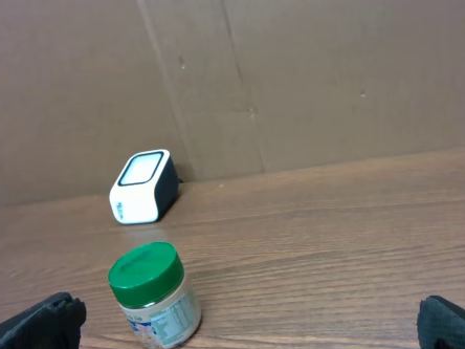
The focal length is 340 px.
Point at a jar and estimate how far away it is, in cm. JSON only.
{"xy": [149, 282], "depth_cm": 29.1}
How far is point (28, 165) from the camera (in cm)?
79.6
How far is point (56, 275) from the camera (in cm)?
49.9
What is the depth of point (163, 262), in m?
0.31
